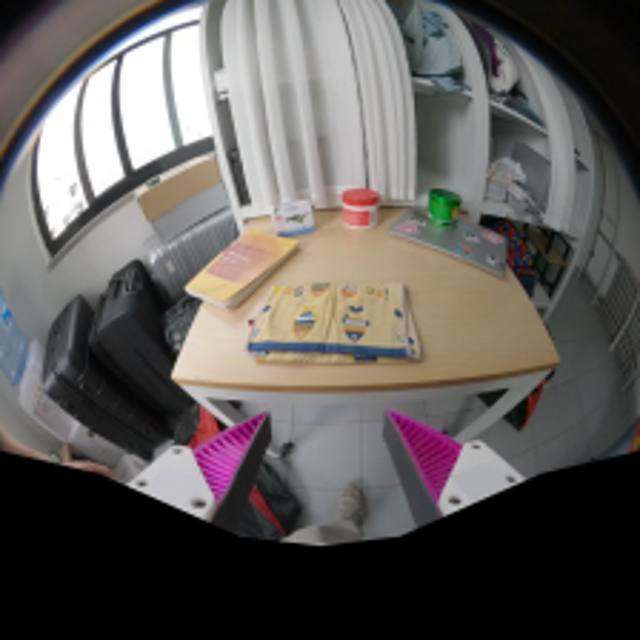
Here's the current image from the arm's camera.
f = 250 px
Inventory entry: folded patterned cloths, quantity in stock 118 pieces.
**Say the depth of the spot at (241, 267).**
20.6 inches

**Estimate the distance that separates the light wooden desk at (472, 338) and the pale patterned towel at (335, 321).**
9.2 inches

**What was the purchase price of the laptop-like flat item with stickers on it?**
The price of that item cannot be determined from the photo.

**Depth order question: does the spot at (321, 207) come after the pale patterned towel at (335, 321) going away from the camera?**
yes

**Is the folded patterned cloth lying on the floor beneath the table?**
No, the folded patterned cloth is lying on top of the table.

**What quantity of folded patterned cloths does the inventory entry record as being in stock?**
The inventory entry records 118 pieces in stock.

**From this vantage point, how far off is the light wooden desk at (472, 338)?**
14.1 inches

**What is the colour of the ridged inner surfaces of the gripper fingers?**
Bright magenta

